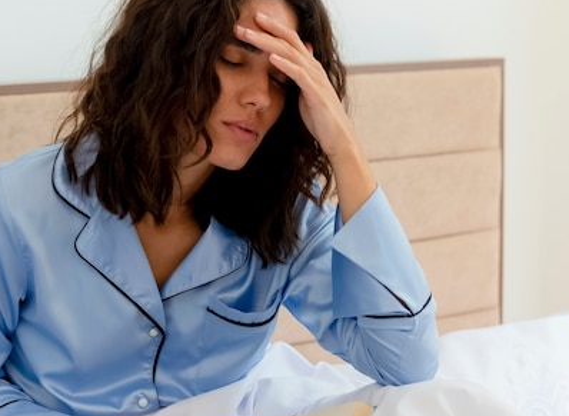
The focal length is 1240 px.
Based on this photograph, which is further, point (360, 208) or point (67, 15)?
point (67, 15)

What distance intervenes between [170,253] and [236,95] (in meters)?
0.29

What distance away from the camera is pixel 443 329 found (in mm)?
2994

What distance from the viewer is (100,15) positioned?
2.48m

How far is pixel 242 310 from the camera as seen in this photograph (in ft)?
6.17

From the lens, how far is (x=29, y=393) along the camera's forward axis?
1786 millimetres

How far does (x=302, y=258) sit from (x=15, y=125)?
75 centimetres

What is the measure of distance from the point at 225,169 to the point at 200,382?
1.05 feet

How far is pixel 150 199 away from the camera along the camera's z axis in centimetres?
174

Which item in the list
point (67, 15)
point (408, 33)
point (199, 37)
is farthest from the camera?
point (408, 33)

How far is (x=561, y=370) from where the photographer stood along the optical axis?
7.47 feet

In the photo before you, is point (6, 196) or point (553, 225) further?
point (553, 225)

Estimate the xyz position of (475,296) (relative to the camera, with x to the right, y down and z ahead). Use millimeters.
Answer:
(465, 216, 3029)

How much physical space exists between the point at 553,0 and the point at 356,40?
0.70m

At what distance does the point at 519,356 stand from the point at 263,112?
0.87 m

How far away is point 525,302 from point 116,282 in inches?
76.7

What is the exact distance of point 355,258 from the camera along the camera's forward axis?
1.75 metres

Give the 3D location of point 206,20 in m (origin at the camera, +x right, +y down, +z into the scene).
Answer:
(-0.10, -0.25, 1.64)

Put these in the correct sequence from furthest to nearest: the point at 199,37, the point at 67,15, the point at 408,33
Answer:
the point at 408,33 > the point at 67,15 > the point at 199,37

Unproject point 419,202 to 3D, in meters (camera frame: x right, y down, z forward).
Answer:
(0.31, -0.01, 2.89)

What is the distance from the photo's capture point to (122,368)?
1795 mm

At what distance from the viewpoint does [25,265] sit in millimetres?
1719

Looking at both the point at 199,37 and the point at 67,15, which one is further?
the point at 67,15
